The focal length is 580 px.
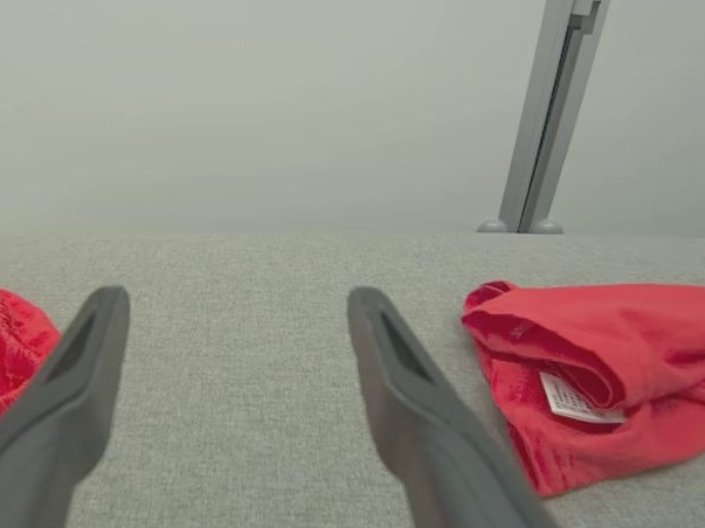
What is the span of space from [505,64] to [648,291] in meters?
0.44

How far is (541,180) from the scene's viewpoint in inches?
30.24

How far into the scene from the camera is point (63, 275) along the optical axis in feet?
1.21

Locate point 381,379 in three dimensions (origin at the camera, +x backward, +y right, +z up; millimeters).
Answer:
(-85, 4, -17)

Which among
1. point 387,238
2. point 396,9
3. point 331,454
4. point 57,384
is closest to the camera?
point 57,384

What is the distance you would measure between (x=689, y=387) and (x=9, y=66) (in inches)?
28.20

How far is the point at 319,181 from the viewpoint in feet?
2.40

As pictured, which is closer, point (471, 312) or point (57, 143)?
point (471, 312)

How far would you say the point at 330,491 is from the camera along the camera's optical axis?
23.1 cm

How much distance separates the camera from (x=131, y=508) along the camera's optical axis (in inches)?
8.43

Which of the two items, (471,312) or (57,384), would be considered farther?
(471,312)

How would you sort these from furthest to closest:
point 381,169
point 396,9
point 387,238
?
point 381,169, point 396,9, point 387,238

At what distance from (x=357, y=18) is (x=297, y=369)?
1.569ft

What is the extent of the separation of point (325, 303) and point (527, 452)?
15.0 cm

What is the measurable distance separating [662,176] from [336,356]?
62.6 cm

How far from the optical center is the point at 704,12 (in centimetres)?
67.6

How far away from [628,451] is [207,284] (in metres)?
0.24

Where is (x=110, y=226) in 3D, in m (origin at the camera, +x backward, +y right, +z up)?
(-0.736, -0.328, 0.051)

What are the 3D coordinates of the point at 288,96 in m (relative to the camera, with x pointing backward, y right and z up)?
(-0.675, -0.077, 0.198)

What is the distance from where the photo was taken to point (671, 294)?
12.17 inches

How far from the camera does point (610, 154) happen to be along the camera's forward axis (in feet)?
2.47

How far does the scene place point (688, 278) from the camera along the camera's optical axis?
0.41 metres

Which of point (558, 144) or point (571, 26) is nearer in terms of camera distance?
point (571, 26)
